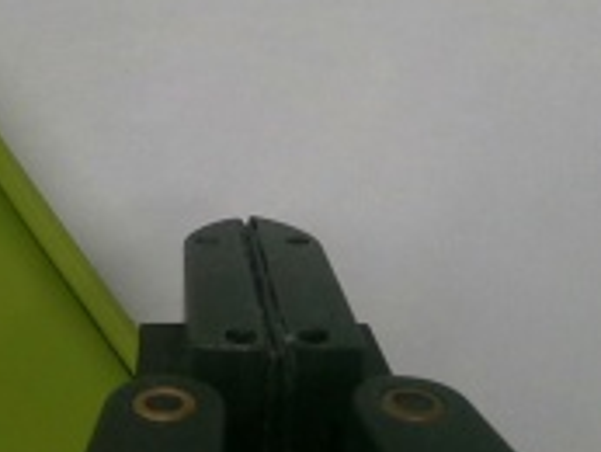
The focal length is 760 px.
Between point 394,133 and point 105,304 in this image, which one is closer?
point 105,304

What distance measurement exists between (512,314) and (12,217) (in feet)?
0.265

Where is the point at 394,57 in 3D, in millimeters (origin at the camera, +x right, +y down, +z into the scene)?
(15, -29, 136)

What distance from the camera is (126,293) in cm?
11.7

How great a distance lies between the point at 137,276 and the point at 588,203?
74 millimetres

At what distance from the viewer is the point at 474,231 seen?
0.420 ft

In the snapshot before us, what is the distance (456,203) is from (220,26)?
1.99 inches

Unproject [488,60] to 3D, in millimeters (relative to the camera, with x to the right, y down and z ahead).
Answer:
(31, -28, 138)

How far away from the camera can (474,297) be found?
12.5cm

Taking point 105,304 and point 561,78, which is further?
point 561,78

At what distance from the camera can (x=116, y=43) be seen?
0.130 meters

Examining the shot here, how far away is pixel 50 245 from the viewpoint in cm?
11.0

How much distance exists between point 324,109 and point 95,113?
0.128 ft

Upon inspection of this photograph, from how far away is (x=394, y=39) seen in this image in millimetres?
137

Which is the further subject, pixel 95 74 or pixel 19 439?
pixel 95 74

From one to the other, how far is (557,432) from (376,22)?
0.073 m

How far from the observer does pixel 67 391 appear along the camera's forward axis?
0.110 metres

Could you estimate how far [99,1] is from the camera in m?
0.132

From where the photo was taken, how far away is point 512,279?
0.126 m

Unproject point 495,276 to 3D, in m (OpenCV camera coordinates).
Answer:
(0.030, 0.008, 0.126)
